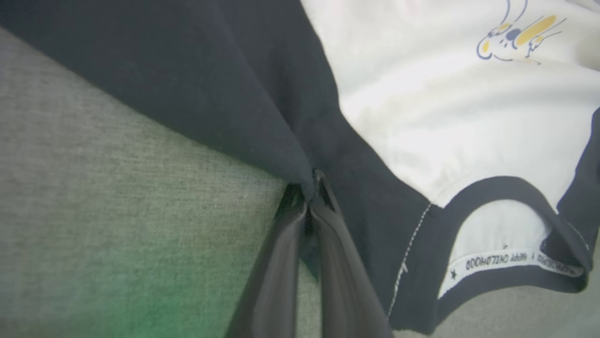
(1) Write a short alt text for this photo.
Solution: A dark gripper pinches the dark sleeve of a white-bodied shirt laid on a grey cloth surface.
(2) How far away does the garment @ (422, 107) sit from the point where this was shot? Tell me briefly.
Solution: 121 mm or so.
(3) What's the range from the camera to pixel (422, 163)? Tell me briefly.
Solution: Roughly 122 mm from the viewpoint.
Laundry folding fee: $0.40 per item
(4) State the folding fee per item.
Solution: $0.40
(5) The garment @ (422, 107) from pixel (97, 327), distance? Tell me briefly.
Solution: Around 164 mm.
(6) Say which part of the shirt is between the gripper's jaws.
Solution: the dark sleeve
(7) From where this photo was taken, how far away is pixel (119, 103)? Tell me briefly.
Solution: I'd estimate 70 mm.
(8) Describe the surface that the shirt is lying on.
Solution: a grey woven fabric surface
